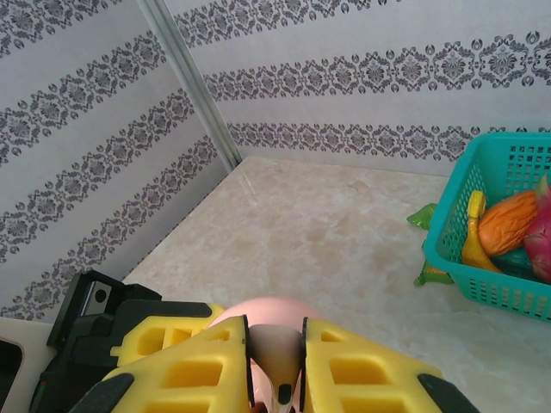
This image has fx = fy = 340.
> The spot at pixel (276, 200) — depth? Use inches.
29.3 inches.
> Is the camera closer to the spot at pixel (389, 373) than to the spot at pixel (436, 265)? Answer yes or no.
Yes.
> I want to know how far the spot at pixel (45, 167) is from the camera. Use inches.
24.8 inches.
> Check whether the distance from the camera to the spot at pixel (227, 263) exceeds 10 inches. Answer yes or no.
Yes.
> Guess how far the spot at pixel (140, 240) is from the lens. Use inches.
31.6 inches.
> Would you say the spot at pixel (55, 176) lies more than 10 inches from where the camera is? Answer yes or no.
Yes.
